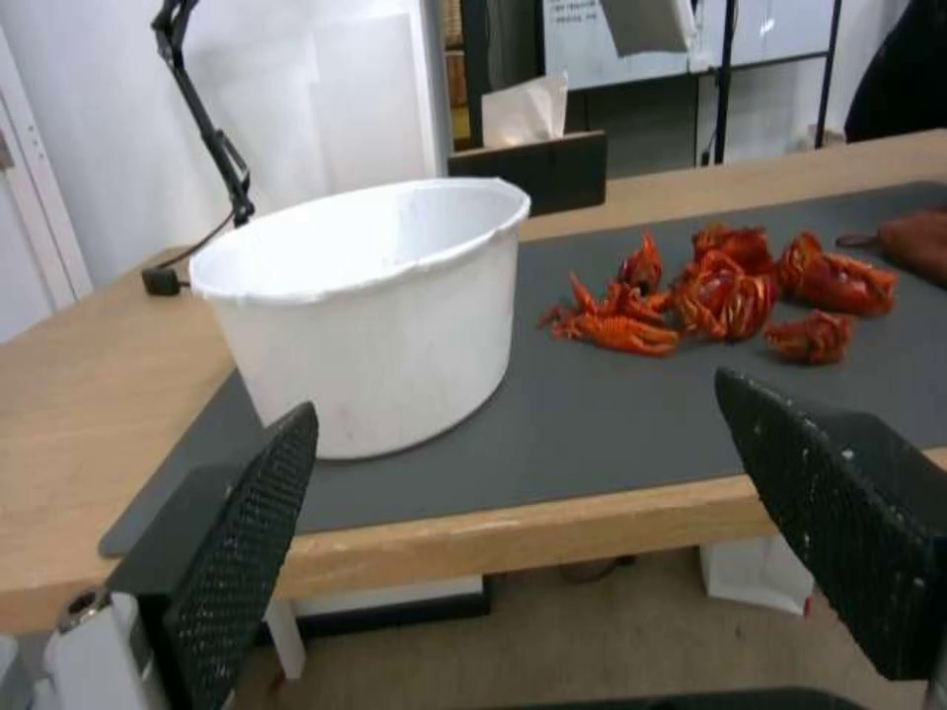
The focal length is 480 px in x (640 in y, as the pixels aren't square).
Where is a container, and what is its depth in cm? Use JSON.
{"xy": [363, 304], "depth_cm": 26.7}
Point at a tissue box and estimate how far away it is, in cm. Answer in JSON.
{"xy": [560, 174], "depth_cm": 71.2}
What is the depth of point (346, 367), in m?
0.280
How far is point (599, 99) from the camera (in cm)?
238.2
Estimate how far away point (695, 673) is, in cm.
106.1
